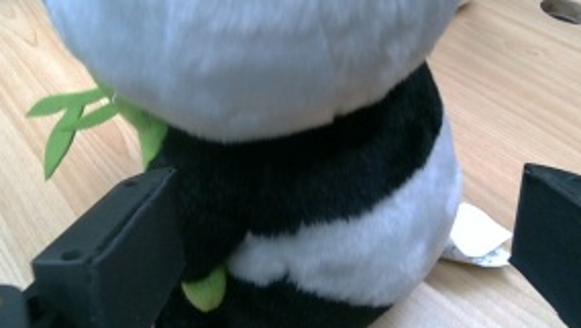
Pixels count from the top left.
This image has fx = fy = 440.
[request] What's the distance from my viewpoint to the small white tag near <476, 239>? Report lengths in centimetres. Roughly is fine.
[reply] 22 centimetres
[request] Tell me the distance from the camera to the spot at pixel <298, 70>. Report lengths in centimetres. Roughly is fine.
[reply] 9 centimetres
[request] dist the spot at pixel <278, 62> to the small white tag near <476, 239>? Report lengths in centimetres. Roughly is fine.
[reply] 18 centimetres
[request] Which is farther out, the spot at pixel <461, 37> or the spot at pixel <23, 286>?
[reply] the spot at pixel <461, 37>
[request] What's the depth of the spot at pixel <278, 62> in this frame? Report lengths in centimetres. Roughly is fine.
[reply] 9 centimetres
